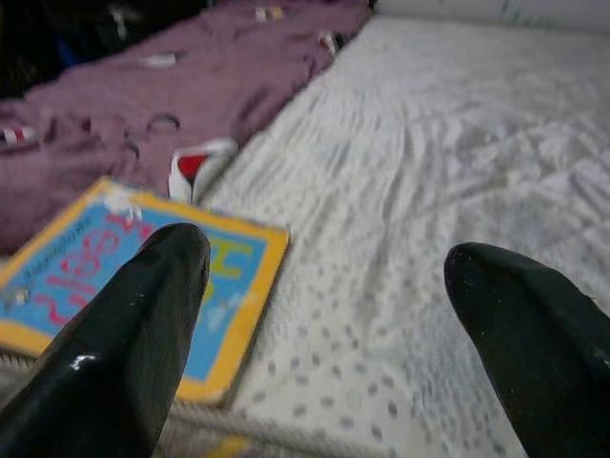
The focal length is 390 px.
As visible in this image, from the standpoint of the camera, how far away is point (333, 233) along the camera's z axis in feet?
1.205

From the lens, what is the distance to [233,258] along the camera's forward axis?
0.319m

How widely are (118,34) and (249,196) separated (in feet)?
3.353

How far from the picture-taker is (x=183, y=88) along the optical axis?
60.4 centimetres

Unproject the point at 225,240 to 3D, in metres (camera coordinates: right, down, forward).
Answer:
(-0.071, 0.011, 0.332)

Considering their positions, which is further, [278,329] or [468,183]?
[468,183]

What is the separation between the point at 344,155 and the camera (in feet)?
1.620

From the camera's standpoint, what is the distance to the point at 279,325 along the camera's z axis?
0.925ft

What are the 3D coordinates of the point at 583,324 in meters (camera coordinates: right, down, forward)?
(0.044, 0.015, 0.062)

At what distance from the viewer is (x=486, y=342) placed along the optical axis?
3.39 inches

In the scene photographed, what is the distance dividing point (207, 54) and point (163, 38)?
174mm

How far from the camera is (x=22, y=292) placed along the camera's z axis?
274 millimetres

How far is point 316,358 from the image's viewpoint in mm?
261

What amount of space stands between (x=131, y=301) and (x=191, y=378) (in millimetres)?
197

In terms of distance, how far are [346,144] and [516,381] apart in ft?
1.520

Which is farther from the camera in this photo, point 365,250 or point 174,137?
point 174,137

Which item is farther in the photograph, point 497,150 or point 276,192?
point 497,150
